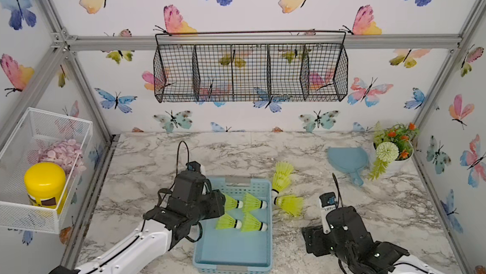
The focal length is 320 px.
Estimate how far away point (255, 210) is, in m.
1.013
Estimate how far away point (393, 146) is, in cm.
98.6
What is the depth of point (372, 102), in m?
1.158
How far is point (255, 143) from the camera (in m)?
1.222
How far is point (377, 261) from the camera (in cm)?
59.5
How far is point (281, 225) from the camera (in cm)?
99.9
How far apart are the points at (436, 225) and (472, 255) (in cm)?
13.4
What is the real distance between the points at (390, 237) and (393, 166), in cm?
22.2
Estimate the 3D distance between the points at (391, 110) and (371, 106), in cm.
8.0
